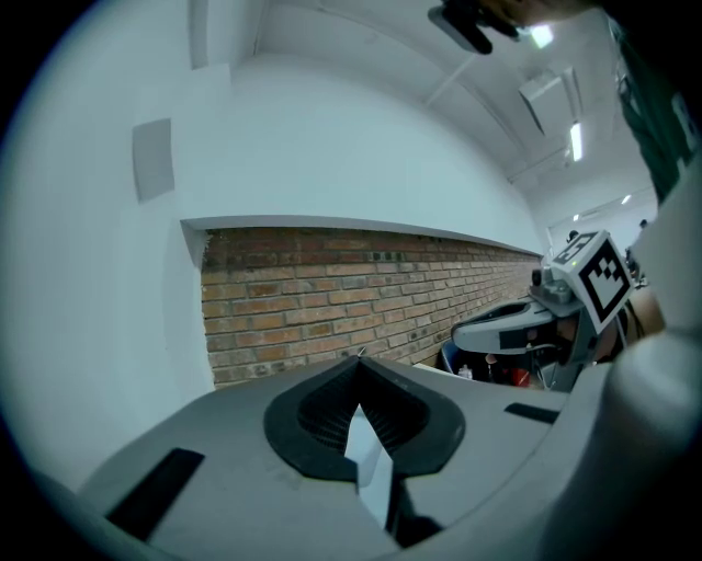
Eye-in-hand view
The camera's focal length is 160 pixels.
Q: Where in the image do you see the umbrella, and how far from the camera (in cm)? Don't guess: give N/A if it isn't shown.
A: N/A
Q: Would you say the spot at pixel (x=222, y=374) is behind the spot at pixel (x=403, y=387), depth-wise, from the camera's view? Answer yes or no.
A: Yes.
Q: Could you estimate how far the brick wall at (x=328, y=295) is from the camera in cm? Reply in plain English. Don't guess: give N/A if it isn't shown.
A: 65.3 centimeters, roughly.
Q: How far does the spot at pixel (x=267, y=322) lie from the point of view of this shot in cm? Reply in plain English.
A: About 54.7 centimeters from the camera.
